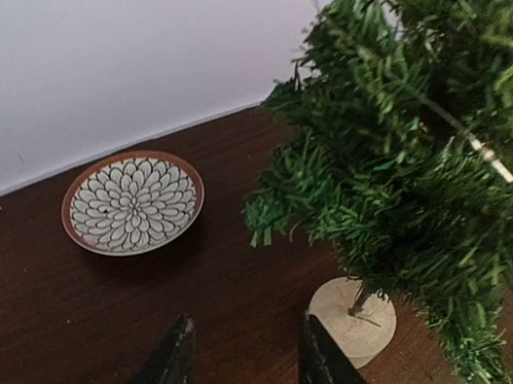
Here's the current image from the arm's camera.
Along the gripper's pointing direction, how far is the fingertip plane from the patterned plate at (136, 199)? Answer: 33.7 cm
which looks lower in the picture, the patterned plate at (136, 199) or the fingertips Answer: The fingertips
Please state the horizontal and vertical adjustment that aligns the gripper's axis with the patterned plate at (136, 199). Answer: Left: 16.4 cm; down: 15.8 cm
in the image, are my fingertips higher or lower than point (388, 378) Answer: Higher
